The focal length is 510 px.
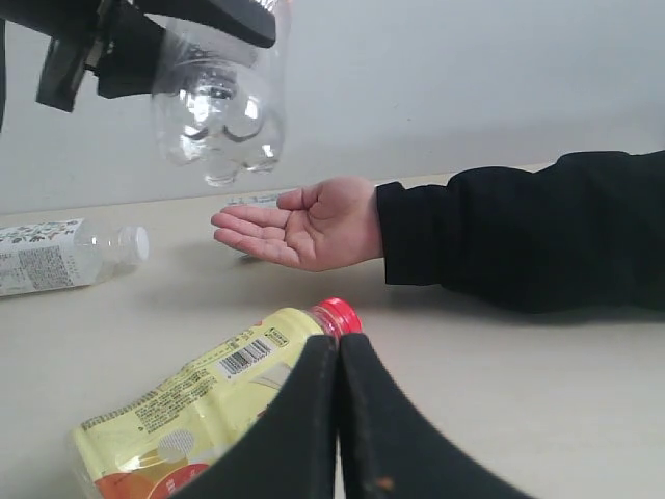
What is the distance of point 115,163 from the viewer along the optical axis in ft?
2.322

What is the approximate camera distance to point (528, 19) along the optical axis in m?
0.593

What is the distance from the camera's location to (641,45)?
60.5 cm

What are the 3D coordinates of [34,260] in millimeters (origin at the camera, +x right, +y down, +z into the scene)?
(-292, 30, 510)

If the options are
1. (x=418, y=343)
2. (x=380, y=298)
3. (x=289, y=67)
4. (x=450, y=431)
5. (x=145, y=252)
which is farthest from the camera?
(x=289, y=67)

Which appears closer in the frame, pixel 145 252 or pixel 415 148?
pixel 145 252

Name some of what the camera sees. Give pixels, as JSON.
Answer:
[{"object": "yellow bottle", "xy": [198, 411]}]

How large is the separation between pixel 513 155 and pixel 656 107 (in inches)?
6.91

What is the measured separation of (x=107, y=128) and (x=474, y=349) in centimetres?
54.4

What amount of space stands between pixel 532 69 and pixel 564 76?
4.1 cm

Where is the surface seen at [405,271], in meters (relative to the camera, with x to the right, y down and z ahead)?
(0.058, 0.032, 0.395)

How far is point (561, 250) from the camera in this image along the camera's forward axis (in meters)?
0.354

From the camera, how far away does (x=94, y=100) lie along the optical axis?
66.2 cm

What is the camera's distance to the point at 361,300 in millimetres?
469

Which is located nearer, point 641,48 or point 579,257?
point 579,257

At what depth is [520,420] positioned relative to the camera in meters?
0.339

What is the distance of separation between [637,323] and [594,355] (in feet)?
0.185

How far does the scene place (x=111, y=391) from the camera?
0.403 metres
